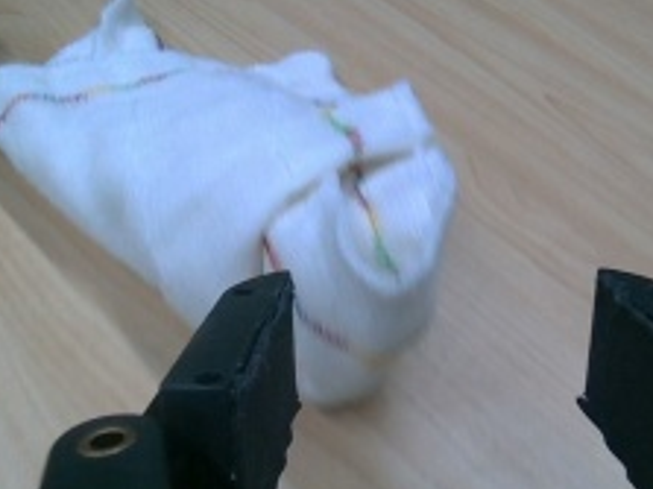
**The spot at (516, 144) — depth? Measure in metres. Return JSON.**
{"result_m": 0.276}

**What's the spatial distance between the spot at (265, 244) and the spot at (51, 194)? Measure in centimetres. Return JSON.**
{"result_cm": 9.2}

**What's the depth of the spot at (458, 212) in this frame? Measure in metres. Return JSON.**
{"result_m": 0.251}

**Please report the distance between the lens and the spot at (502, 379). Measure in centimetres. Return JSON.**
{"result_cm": 20.4}

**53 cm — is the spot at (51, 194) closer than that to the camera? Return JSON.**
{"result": true}

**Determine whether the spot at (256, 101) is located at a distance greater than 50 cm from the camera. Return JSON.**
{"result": false}

